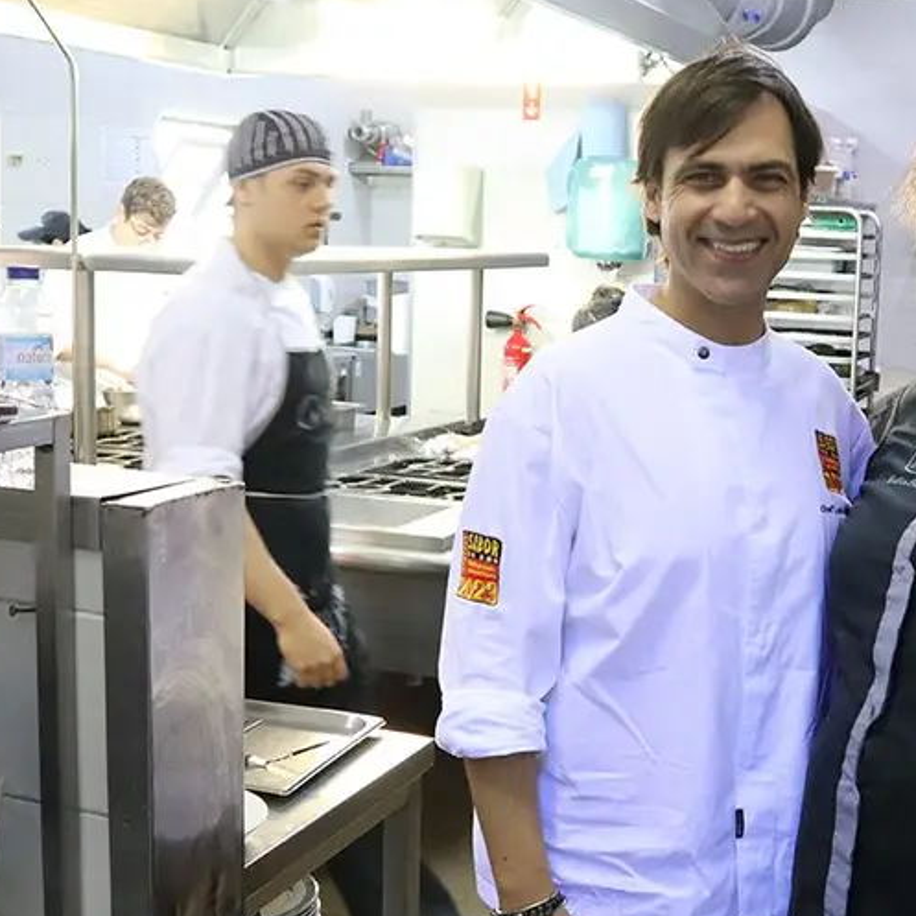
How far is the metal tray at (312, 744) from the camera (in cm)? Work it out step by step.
Opposite edges: (244, 724), (383, 724)
Actual size ≈ 17.2 cm
Apparent size = 383 - 244 = 139 px
Focal length ≈ 1530 px
Distance from the camera = focal length * actual size / apparent size = 1530 * 17.2 / 139 = 189.3 cm
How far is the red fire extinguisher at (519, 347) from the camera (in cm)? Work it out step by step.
Opposite edges: (532, 305), (506, 389)
Actual size ≈ 27.2 cm
Apparent size = sqrt((532 - 506)^2 + (389 - 305)^2) = 88 px
Distance from the camera = focal length * actual size / apparent size = 1530 * 27.2 / 88 = 472.9 cm
